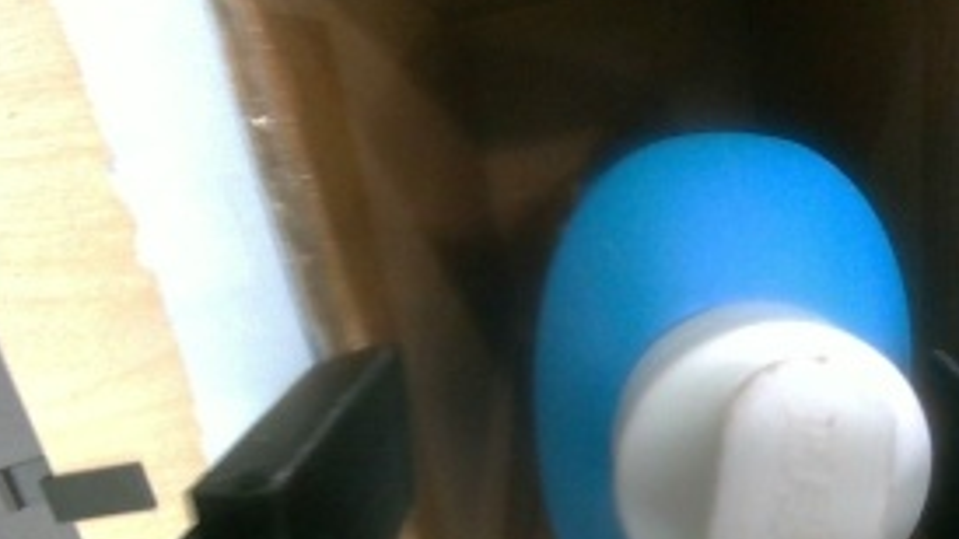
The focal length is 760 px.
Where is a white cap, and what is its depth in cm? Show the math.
Pixel: (771, 432)
Edge pixels: (617, 460), (929, 460)
Apparent size = 929 - 617 = 312 px
Physical size ≈ 3.0 cm
Distance = focal length * physical size / apparent size = 760 * 3.0 / 312 = 7.3 cm
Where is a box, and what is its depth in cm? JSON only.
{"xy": [411, 138], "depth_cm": 15.5}
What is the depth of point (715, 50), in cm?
23.9
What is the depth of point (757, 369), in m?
0.069
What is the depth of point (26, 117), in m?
0.268
